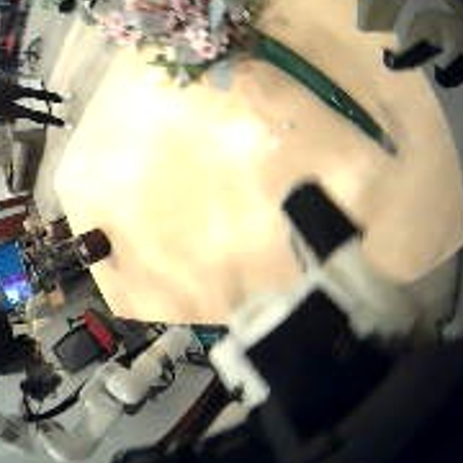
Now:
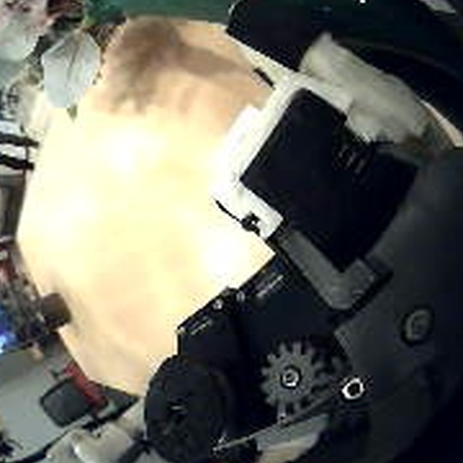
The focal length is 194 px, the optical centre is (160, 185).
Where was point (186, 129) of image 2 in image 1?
[249, 86]
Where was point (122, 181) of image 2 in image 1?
[188, 122]
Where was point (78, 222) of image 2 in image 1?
[136, 159]
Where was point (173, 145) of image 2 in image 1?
[238, 96]
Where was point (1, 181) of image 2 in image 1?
[22, 136]
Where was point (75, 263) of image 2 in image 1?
[126, 197]
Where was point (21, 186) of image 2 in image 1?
[42, 140]
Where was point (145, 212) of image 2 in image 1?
[208, 146]
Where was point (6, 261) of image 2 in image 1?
[24, 214]
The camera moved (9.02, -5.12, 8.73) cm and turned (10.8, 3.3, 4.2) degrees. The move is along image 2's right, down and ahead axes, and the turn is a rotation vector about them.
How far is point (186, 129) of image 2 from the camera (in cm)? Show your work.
In image 1: (249, 86)
Lens distortion: too large to triangulate
Depth ≈ 23.8 cm
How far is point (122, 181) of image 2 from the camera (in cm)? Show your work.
In image 1: (188, 122)
Lens distortion: small
Without the rotation = (188, 122) rotated by (-10.8, -3.3, -4.2) degrees = (173, 159)
Shift in x = 173 − 122 = 51 px
Pixels from centre = 173 − 160 = 13 px
Depth = (focal length × move right − pixels from centre × move ahead) ÷ shift = (194 × 9.02 − 13 × 8.73) ÷ 51 = (1749.88 − 113.49) ÷ 51 = 1636.39 ÷ 51 = 32.1 cm
